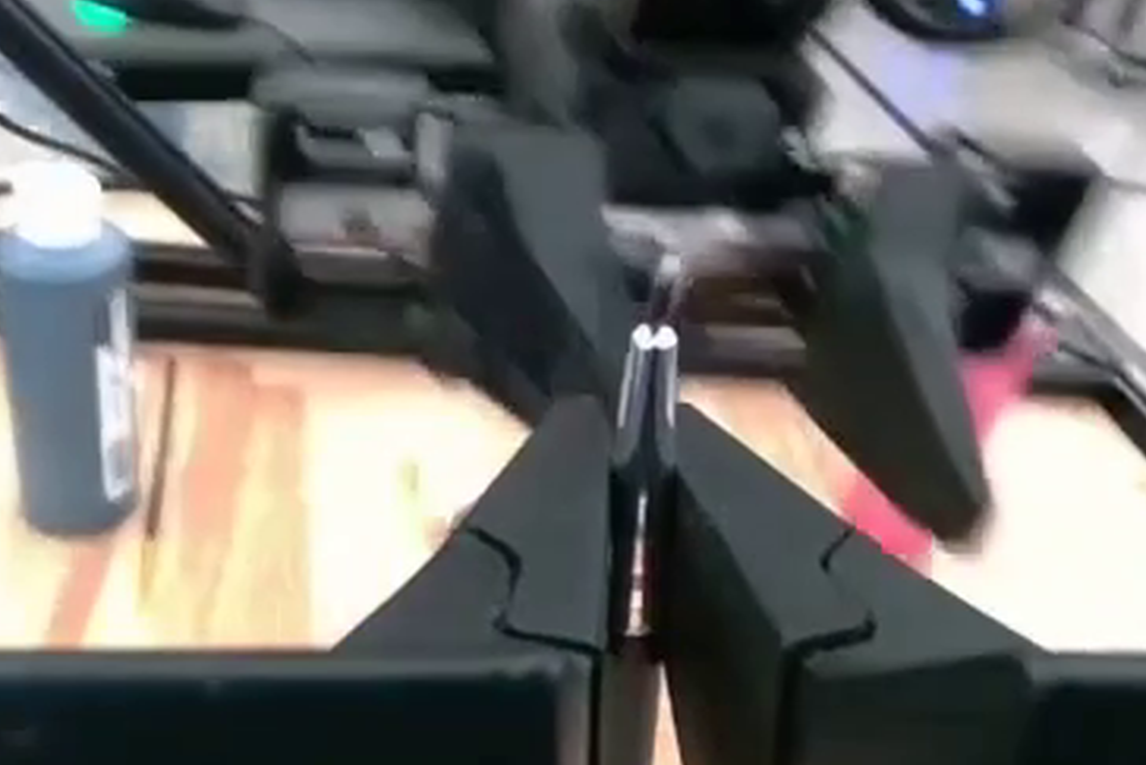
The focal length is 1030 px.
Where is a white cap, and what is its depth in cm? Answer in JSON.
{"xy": [58, 190], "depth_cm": 37.4}
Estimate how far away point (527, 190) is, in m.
0.186
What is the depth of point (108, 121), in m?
0.488
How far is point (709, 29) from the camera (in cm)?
22.1
